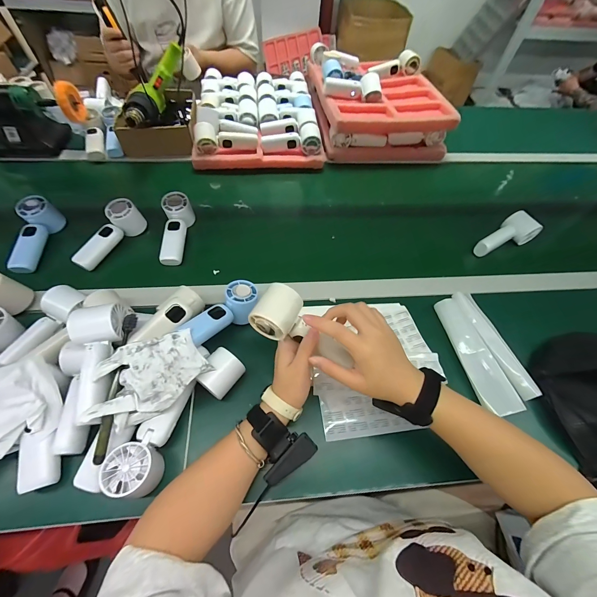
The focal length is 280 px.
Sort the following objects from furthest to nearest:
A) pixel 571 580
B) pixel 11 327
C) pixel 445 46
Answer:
1. pixel 445 46
2. pixel 11 327
3. pixel 571 580

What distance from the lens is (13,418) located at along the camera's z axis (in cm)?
33.7

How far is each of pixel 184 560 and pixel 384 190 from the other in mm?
886

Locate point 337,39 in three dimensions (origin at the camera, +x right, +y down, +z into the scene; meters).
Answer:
(0.257, -1.717, 1.827)

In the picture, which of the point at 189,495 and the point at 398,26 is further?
the point at 398,26

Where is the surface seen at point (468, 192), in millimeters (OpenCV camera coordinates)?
(518, -323, 840)

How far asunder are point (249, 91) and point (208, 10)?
31.7 centimetres

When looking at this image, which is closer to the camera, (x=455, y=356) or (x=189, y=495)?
(x=189, y=495)

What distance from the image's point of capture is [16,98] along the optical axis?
589mm

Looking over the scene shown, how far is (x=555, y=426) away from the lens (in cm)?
40.9

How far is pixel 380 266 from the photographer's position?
693mm

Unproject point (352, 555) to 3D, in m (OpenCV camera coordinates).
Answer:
(0.060, 0.284, 0.304)

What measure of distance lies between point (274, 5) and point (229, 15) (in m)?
1.26

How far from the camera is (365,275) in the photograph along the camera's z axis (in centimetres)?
70.1

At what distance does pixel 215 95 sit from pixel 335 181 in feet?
1.33

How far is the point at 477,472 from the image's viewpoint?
32.5 cm

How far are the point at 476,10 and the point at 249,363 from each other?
2.82 metres

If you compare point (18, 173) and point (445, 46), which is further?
point (445, 46)

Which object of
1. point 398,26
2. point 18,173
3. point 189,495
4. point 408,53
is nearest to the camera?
point 189,495

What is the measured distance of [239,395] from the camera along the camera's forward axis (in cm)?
41.4

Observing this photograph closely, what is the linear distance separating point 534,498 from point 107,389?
0.51 metres

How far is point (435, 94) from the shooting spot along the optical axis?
29.89 inches

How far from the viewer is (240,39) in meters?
0.90
